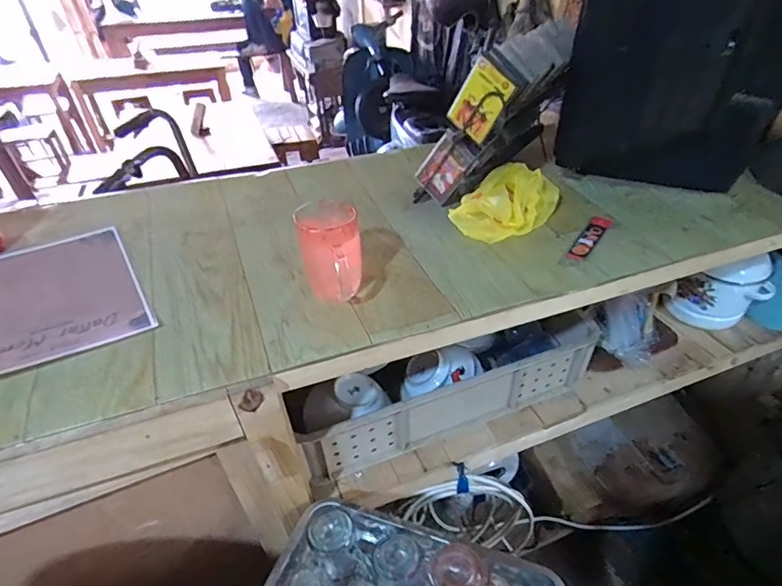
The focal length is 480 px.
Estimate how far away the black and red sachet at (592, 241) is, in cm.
79.2
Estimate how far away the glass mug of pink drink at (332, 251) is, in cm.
62.6
